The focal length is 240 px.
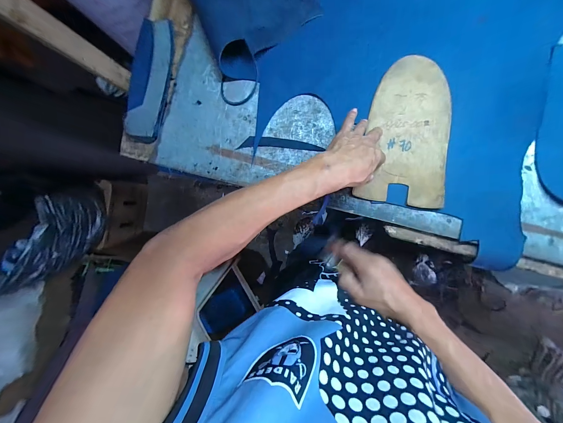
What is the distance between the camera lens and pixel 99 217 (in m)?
1.13

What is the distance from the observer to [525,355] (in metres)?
1.22

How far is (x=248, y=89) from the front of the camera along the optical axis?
0.46 meters

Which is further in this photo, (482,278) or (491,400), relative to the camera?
(482,278)

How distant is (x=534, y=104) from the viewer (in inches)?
15.97

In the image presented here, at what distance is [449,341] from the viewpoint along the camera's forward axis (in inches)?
11.84

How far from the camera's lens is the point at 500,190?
410 millimetres

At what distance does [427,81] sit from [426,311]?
1.261 feet

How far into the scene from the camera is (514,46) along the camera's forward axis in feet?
1.36

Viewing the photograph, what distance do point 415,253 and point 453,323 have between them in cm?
43.2

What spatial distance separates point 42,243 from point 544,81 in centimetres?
144.2

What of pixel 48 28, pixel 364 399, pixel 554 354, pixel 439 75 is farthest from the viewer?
pixel 554 354

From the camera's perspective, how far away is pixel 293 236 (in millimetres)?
1305

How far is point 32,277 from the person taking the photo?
94.4cm

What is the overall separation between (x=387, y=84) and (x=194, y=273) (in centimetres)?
44.3

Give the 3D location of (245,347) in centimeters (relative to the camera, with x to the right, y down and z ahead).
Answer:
(-3.5, 13.4, 23.9)

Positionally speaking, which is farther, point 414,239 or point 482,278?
point 482,278

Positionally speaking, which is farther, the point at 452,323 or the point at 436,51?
the point at 452,323

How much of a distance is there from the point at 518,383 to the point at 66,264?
207.6 centimetres

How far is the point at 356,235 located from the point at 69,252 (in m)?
1.29

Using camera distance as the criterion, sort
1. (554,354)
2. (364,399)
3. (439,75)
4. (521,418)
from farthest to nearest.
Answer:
(554,354)
(439,75)
(521,418)
(364,399)

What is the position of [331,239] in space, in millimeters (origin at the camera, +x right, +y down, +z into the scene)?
(262, 144, 1248)

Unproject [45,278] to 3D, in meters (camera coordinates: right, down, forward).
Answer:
(-0.992, 0.281, 1.012)
